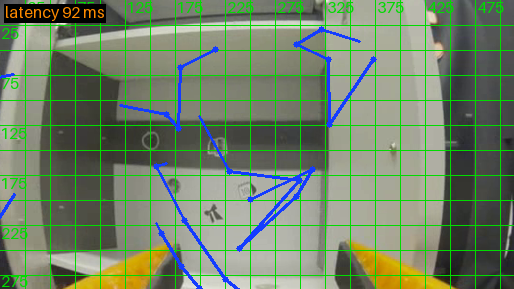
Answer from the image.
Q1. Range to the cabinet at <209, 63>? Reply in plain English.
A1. Roughly 0.589 metres.

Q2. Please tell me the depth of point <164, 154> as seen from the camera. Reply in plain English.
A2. 0.721 metres or so.

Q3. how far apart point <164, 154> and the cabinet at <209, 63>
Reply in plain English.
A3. Close to 0.279 metres.

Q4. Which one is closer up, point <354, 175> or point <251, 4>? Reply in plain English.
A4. The closer one is point <354, 175>.

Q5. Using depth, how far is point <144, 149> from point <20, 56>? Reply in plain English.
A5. Estimated: 0.432 metres.

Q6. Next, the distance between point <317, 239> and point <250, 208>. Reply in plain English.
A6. Straight line: 0.178 metres.

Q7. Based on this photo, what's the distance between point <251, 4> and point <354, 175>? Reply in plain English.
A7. Approximately 0.521 metres.

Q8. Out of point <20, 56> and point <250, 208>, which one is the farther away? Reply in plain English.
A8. Point <250, 208> is the farther one.

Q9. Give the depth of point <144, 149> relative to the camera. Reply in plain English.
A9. 0.724 metres or so.

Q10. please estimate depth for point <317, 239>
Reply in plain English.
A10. The depth is 0.679 metres.

